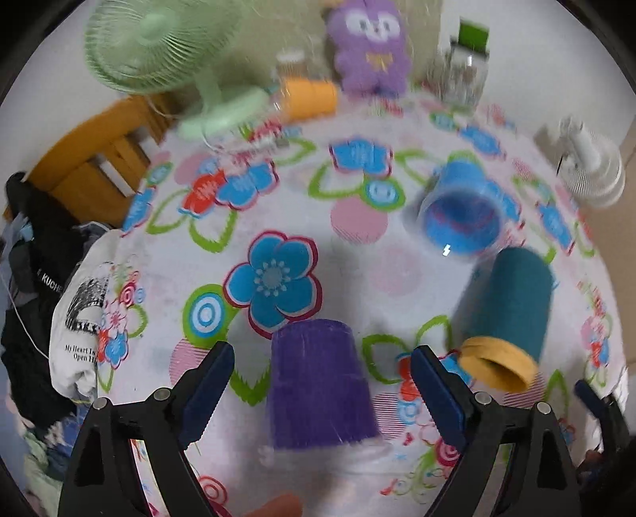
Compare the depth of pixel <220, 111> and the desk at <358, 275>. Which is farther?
pixel <220, 111>
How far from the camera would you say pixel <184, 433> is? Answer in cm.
5.9 centimeters
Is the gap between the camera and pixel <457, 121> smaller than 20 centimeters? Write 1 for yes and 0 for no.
0
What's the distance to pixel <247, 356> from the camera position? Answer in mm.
177 millimeters
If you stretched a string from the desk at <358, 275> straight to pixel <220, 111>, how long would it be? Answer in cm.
34.3 centimeters
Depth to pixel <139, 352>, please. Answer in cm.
18.0 centimeters
